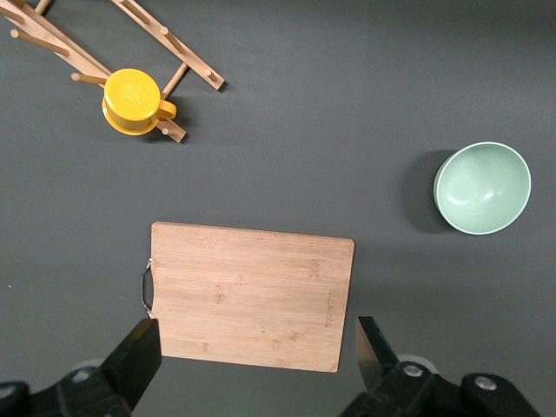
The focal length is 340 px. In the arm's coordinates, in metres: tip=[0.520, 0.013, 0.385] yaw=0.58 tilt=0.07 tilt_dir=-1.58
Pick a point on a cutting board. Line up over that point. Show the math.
Cutting board: pixel (248, 297)
Where the gripper would land: (284, 214)
Offset right in the image ≈ -0.063 m
Offset up in the image ≈ -0.139 m
Image right, in the arm's axes = (cos(yaw), sin(yaw)) = (cos(0.58), sin(0.58)) = (0.836, 0.548)
Image up, in the arm's axes = (-sin(yaw), cos(yaw)) = (-0.548, 0.836)
Move = offset right * image right + offset up * image up = -0.063 * (0.836, 0.548) + (-0.139) * (-0.548, 0.836) = (0.024, -0.151) m
Goal = tip + move = (0.520, 0.013) + (0.024, -0.151) = (0.544, -0.138) m
Length of the move = sqrt(0.024^2 + (-0.151)^2) = 0.153 m
Already lined up (within 0.02 m)? 0.153 >= 0.02, so no
